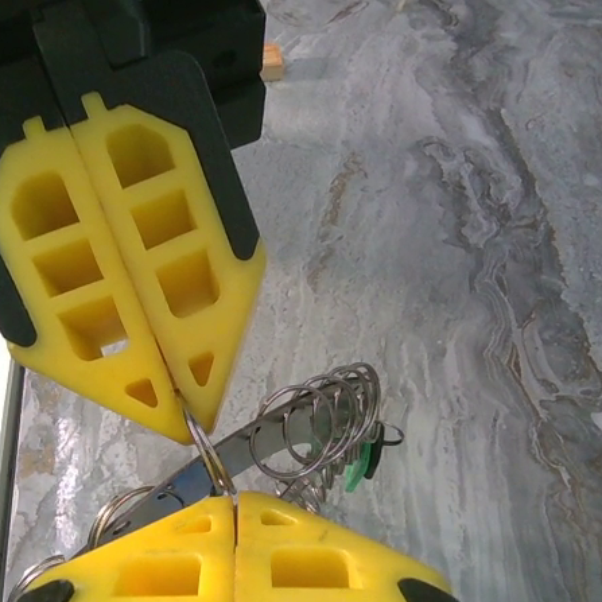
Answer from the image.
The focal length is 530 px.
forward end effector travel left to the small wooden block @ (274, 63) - 0.389m.
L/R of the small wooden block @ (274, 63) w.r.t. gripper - Right.
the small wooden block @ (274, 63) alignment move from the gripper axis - 0.035m to the right / 0.081m up.
